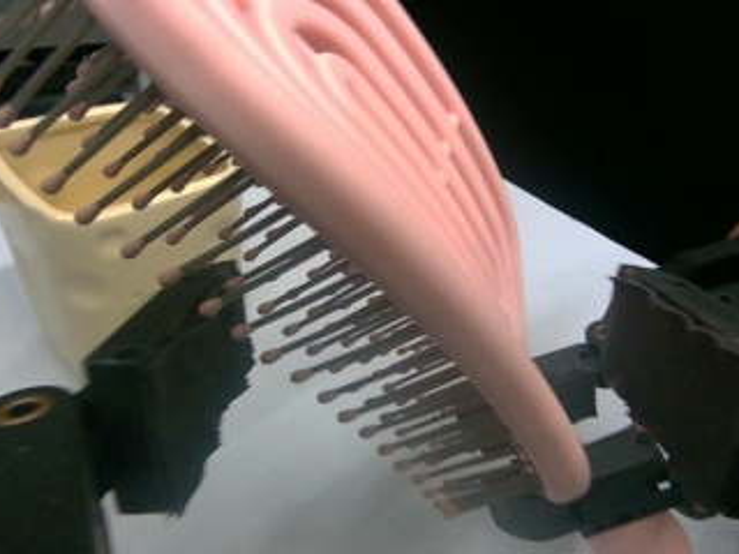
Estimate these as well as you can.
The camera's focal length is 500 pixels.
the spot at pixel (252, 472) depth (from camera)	23.1 centimeters
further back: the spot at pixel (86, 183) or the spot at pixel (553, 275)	the spot at pixel (553, 275)
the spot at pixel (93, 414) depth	6.4 centimeters
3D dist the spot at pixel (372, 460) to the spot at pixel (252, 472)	5.7 centimeters
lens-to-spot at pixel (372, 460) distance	24.5 centimeters
